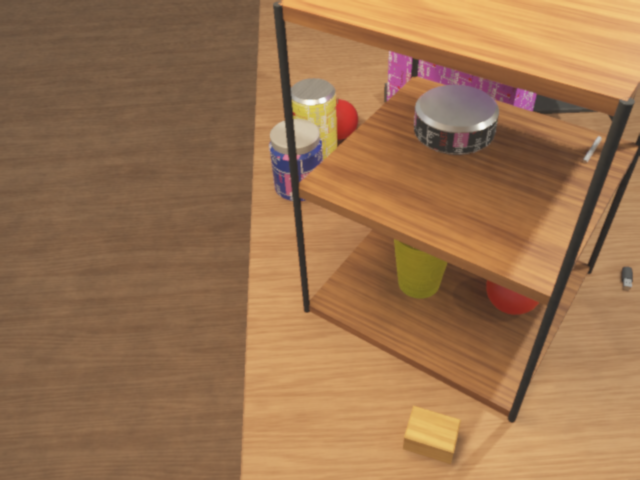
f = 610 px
Who is nearer to the camera, the jar near (305, 154) or the can near (455, 119)? Reply in plain English.
Answer:
That's the can.
Compared with the block near (431, 434), is point (471, 279) farther from the camera?
Answer:
Yep.
In this picture, how far from the camera is point (618, 200)? Round it. Reply in plain English.
Answer:
Its depth is about 68 centimetres.
I want to know how far point (370, 131) is from the camera. Round it. Reply in plain English.
Answer:
Estimated at 67 centimetres.
